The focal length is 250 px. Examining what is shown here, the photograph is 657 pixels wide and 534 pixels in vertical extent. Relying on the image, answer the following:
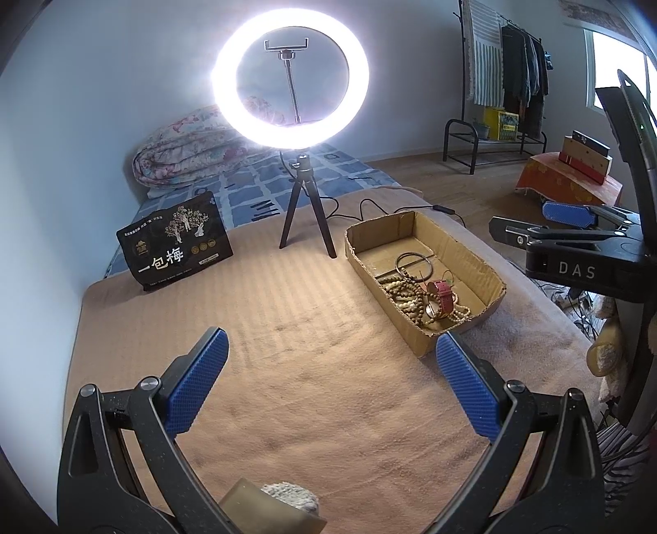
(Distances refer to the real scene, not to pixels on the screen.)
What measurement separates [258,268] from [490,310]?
16.79 inches

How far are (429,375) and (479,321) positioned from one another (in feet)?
0.376

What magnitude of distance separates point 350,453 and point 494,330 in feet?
0.914

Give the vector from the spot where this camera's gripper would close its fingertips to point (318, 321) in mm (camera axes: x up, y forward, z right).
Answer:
(-62, 256, -17)

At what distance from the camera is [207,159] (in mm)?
1000

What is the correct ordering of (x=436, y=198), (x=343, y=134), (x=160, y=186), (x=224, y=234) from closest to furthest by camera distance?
(x=224, y=234)
(x=160, y=186)
(x=436, y=198)
(x=343, y=134)

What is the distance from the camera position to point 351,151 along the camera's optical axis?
1.816 meters

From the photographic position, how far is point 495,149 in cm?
205.2

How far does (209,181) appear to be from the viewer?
3.288 feet

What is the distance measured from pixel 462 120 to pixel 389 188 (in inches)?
53.45

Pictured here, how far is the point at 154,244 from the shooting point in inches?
17.13

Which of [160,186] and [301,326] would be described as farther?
[160,186]

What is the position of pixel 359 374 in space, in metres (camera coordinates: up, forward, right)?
(-0.152, 0.311, 0.039)

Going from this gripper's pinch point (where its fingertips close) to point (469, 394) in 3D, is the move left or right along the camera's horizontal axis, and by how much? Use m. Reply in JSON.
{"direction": "right", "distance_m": 0.052}

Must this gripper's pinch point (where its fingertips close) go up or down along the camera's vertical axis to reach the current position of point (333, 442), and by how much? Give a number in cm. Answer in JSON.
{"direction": "down", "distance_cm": 18.0}

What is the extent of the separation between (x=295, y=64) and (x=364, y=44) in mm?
545

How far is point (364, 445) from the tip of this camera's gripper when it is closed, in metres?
0.213

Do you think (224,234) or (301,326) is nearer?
(301,326)

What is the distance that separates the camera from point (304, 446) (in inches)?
9.38

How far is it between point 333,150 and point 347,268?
886mm

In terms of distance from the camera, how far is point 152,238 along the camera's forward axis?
1.414ft

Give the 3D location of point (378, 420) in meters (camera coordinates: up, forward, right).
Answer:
(-0.196, 0.259, 0.060)

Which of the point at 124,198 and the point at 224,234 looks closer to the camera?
the point at 224,234

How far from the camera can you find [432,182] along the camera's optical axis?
1.530 m

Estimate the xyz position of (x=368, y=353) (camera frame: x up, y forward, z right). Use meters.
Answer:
(-0.131, 0.333, 0.055)

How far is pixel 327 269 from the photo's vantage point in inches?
18.87

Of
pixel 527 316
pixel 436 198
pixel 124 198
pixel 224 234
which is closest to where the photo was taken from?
pixel 527 316
